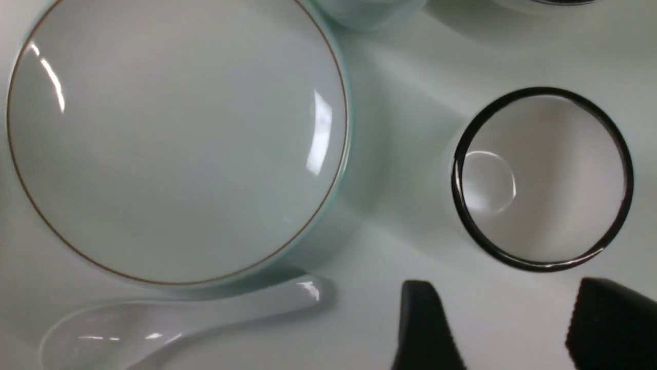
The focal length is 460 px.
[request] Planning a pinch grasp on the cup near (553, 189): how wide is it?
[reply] 3.0 inches
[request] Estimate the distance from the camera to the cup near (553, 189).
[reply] 9.3 inches
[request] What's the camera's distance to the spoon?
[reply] 10.3 inches
